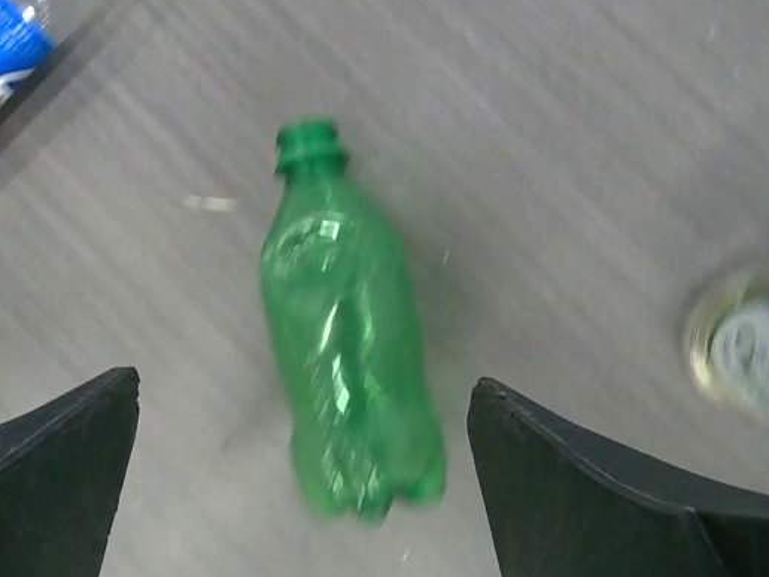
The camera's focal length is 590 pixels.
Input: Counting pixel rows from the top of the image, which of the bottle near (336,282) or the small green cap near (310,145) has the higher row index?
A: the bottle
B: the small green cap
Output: A
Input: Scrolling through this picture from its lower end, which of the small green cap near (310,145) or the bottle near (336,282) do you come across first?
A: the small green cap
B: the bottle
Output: B
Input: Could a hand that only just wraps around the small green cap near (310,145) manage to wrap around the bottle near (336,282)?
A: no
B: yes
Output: A
